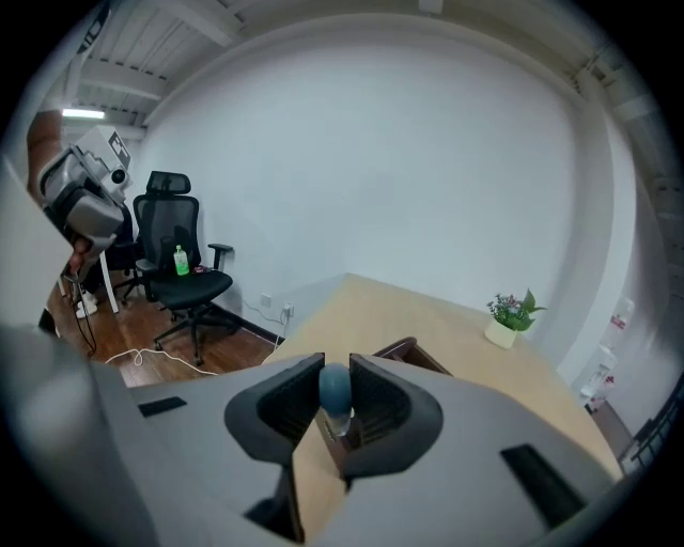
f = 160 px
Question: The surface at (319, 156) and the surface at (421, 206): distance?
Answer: roughly 22.7in

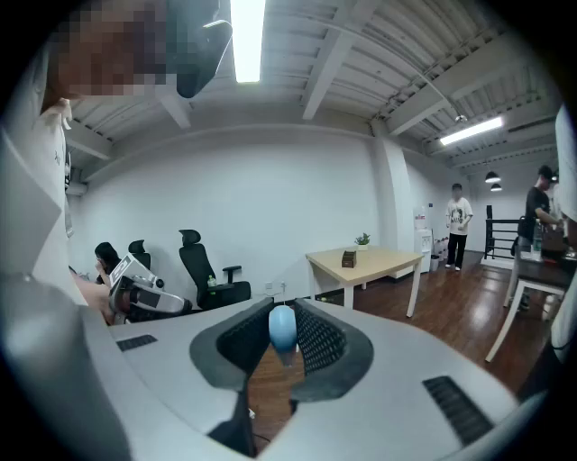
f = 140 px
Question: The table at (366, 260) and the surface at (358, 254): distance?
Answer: roughly 9.7in

